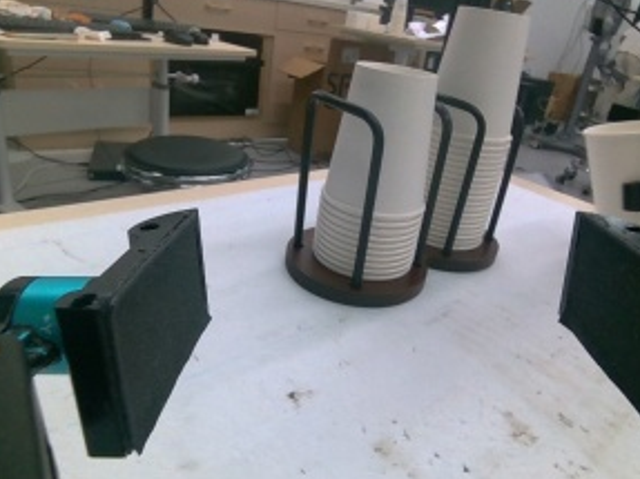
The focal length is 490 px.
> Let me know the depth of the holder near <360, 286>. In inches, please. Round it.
Close to 13 inches.
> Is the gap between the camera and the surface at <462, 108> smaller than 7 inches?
no
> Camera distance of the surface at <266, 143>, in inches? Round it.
About 116 inches from the camera.
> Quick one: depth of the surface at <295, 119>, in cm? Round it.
Estimated at 291 centimetres.
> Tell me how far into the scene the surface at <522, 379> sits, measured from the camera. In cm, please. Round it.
About 28 centimetres from the camera.
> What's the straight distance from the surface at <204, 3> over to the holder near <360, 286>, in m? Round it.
Roughly 2.53 metres in a straight line.
